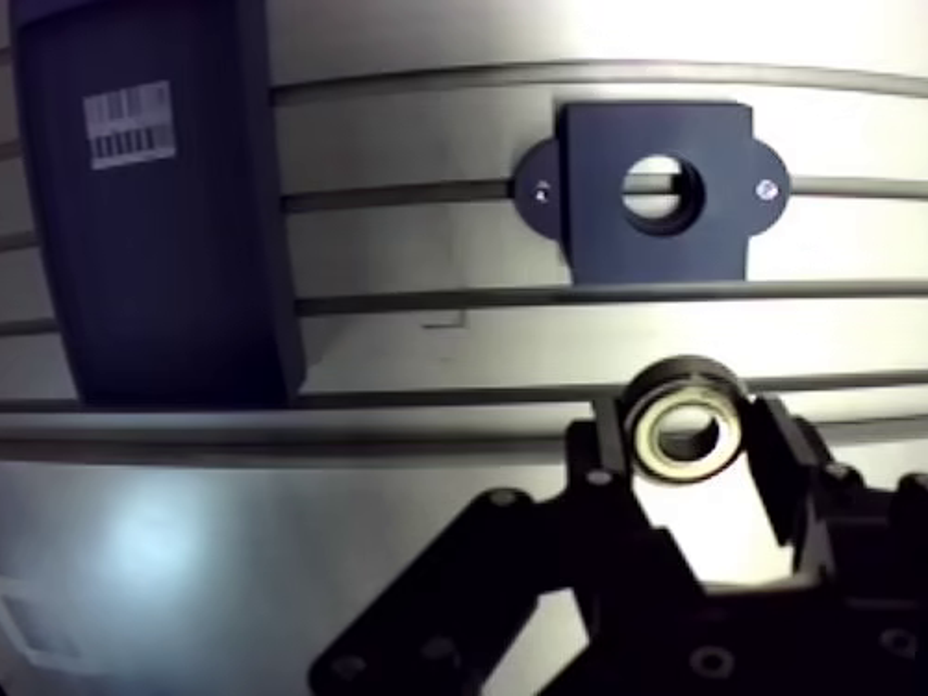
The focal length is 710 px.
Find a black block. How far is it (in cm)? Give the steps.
Pixel: (599, 224)
Edge pixels: (512, 192), (790, 192)
Apparent size = 790 − 512 = 278 px
True size ≈ 12.0 cm
Depth = focal length × true size / apparent size = 710 × 12.0 / 278 = 30.6 cm
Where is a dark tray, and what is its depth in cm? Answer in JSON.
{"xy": [167, 241], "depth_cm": 29.7}
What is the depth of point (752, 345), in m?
0.333
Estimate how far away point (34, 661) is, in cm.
41.7
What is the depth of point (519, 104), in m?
0.285
